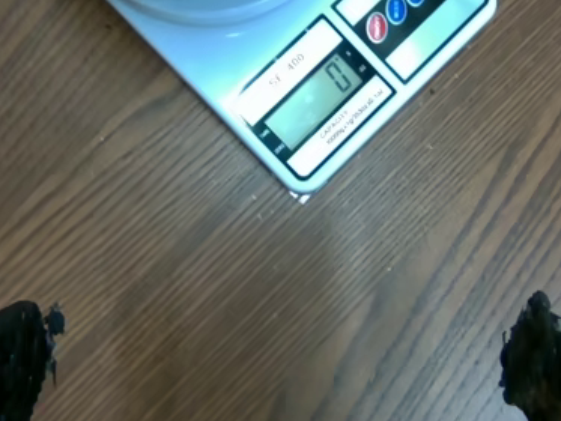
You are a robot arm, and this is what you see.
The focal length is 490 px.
### I need to know whether the display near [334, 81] is too wide for fingers that open to 1 centimeter. Is it?
yep

### Could you work out how the display near [334, 81] must move to reach the scale near [307, 50], in terms of the camera's left/right, up/down and forward/back?
1.4 centimeters left, 1.6 centimeters up, 0.1 centimeters back

